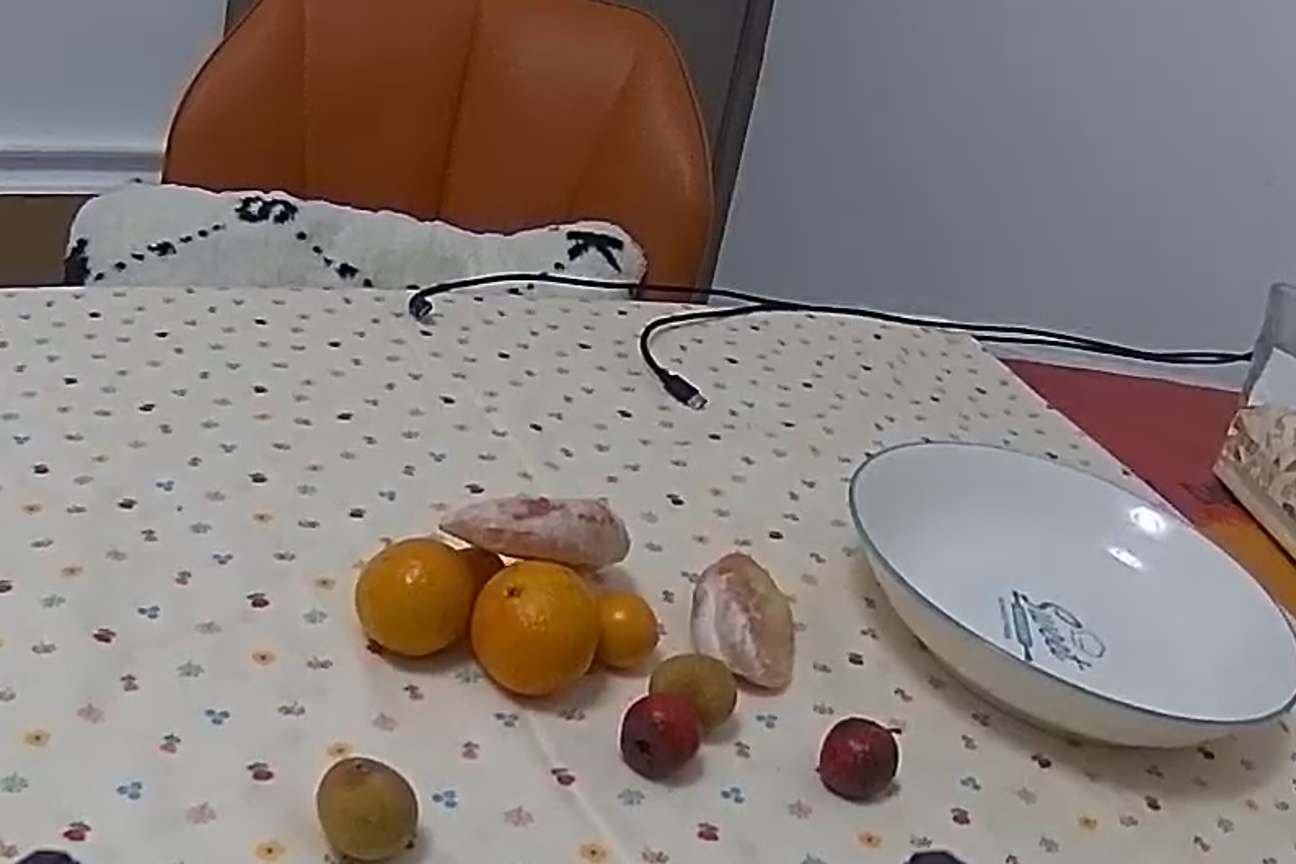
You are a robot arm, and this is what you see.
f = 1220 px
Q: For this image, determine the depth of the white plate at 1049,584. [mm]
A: 496 millimeters
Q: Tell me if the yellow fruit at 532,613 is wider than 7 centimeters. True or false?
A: false
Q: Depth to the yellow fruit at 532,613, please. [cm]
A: 37 centimeters
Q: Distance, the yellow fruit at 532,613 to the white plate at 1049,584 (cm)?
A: 26 centimeters
